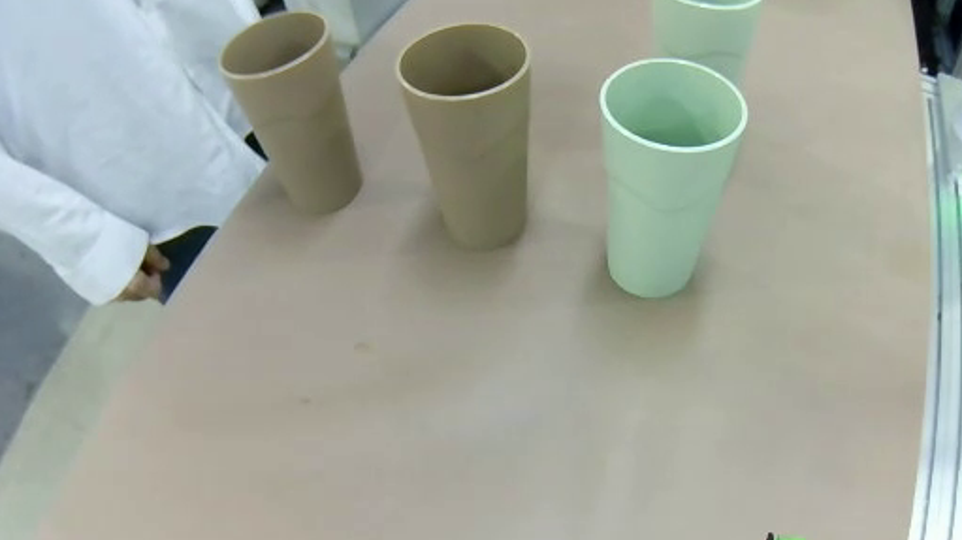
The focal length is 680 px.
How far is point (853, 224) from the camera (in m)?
0.53
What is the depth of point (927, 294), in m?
0.49
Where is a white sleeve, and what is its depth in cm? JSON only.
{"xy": [93, 247], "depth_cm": 61.6}
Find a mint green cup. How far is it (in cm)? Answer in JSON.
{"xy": [686, 6], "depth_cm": 43.4}
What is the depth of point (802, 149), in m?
0.57
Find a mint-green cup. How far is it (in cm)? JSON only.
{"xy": [674, 115], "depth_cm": 42.5}
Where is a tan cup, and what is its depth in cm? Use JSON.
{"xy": [322, 153], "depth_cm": 51.2}
